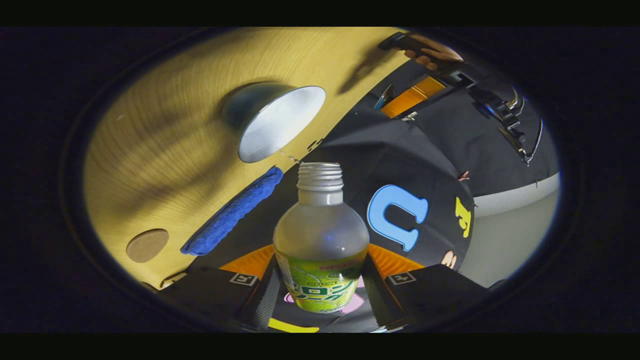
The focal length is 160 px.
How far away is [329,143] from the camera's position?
64.2 cm

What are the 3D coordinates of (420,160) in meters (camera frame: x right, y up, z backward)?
(0.419, 0.113, -0.568)

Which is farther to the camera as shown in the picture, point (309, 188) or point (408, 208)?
point (408, 208)

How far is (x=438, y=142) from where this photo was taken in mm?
534

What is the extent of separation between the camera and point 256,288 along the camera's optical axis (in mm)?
64

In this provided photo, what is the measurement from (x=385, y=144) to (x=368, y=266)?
0.603 metres

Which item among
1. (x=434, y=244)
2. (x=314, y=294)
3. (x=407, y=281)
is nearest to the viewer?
(x=407, y=281)

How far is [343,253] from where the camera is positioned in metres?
0.080

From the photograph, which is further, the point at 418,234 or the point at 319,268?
the point at 418,234

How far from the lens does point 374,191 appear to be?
59.3cm

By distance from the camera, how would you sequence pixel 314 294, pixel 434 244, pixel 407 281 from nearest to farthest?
1. pixel 407 281
2. pixel 314 294
3. pixel 434 244

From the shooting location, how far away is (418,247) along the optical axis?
53.9 centimetres

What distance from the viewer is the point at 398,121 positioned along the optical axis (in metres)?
0.579

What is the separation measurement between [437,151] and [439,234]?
0.419 metres

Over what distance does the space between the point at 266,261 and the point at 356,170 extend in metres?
0.560

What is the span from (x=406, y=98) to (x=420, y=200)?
58.8 cm

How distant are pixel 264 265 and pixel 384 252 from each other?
3.47 inches

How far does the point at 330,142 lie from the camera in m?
0.641

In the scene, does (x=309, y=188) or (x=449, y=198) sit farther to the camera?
(x=449, y=198)

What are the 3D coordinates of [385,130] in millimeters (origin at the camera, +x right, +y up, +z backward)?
(269, 258, -595)

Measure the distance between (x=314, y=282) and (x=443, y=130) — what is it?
787mm

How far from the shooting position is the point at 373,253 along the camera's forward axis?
0.106 meters

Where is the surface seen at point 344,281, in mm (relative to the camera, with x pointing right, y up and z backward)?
(16, -75, -89)
